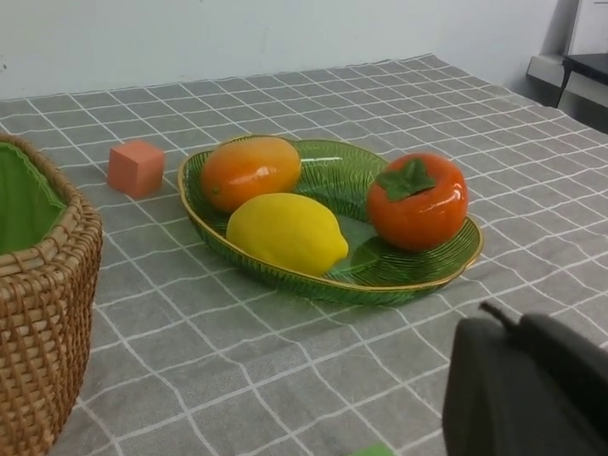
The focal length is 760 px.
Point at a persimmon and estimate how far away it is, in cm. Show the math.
Pixel: (418, 194)
Edges: (369, 218), (466, 186)
Apparent size = √((466 − 369)² + (218 − 186)²) = 102 px
True size ≈ 8.0 cm
Distance from the camera = focal length × true size / apparent size = 760 × 8.0 / 102 = 59.6 cm
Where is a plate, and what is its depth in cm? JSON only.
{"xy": [384, 273], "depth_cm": 61.2}
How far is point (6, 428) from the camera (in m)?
0.372
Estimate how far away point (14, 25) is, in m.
0.805
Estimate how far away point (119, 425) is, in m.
0.426
